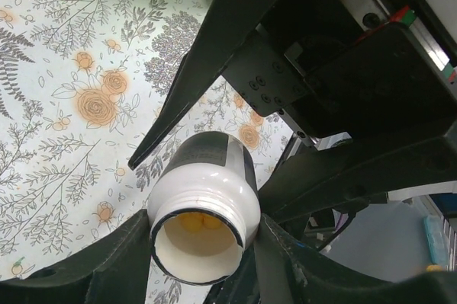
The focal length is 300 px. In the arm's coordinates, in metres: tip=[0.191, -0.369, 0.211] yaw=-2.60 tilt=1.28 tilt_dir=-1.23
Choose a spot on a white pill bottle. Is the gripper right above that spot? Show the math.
White pill bottle: pixel (203, 210)
Going straight down, the gripper lands at: (204, 219)
Offset right in the image: about -0.024 m
Offset up in the image: about -0.007 m (measured in the arm's xy plane; from this camera angle, the point appears above the landing spot)
Image right, in the arm's axes = (cos(yaw), sin(yaw)) = (cos(-2.60), sin(-2.60)) = (-0.857, -0.516)
Image up, in the arm's axes = (-sin(yaw), cos(yaw)) = (0.516, -0.857)
Move = offset right * image right + offset up * image up = -0.024 * (-0.857, -0.516) + (-0.007) * (0.516, -0.857) = (0.017, 0.018) m
New position = tip + move = (0.191, -0.369) + (0.017, 0.018) = (0.208, -0.351) m
Length of the move = sqrt(0.017^2 + 0.018^2) = 0.025 m
Lined up (within 0.02 m)? 0.025 >= 0.02, so no
